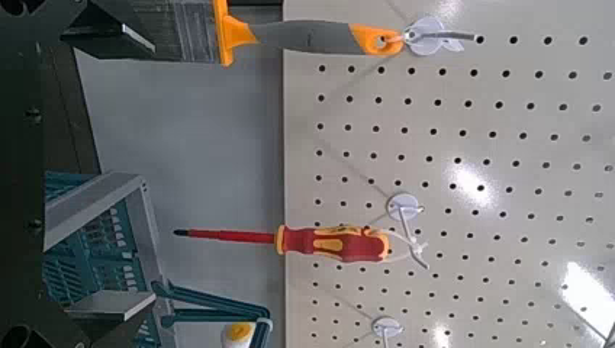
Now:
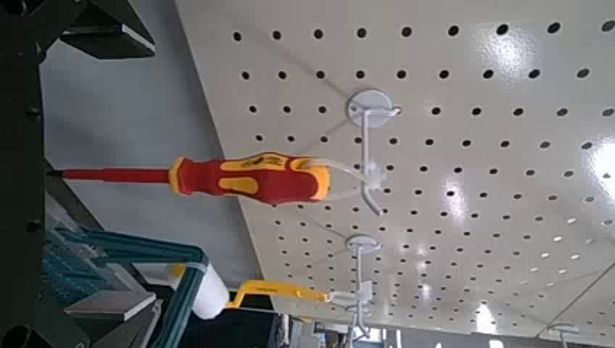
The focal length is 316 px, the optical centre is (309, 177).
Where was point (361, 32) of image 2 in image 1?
[401, 157]
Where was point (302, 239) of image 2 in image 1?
[333, 321]
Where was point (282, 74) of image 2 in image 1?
[344, 179]
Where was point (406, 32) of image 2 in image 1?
[429, 159]
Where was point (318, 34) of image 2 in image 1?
[373, 155]
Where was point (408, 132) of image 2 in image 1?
[429, 225]
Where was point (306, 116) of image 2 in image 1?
[356, 210]
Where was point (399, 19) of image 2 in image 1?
[425, 151]
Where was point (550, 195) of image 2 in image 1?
[535, 281]
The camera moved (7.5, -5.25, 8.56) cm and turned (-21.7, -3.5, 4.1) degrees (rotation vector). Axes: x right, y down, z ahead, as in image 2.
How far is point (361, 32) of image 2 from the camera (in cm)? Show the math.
In image 1: (401, 157)
Lens distortion: small
Corrected for the turn = (401, 157) rotated by (21.7, 3.5, -4.1) degrees = (427, 17)
Disparity in x = 427 − 361 = 66 px
Pixels from centre = 427 − 309 = 118 px
Depth = (focal length × move right − pixels from centre × move ahead) / disparity = (316 × 7.5 − 118 × 8.56) / 66 = (2370 − 1010.08) / 66 = 1359.92 / 66 = 20.6 cm
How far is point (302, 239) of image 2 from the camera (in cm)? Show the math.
In image 1: (333, 321)
Lens distortion: small
Corrected for the turn = (333, 321) rotated by (21.7, 3.5, -4.1) degrees = (355, 190)
Disparity in x = 355 − 302 = 53 px
Pixels from centre = 355 − 309 = 46 px
Depth = (focal length × move right − pixels from centre × move ahead) / disparity = (316 × 7.5 − 46 × 8.56) / 53 = (2370 − 393.76) / 53 = 1976.24 / 53 = 37.3 cm
